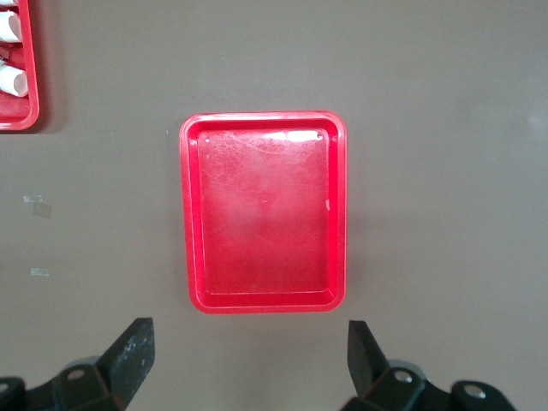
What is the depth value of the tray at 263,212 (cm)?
56.9
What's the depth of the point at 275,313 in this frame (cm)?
59.6
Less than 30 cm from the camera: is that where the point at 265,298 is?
no
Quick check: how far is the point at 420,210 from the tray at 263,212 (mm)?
272
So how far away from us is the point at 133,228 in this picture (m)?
0.576
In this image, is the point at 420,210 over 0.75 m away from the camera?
no
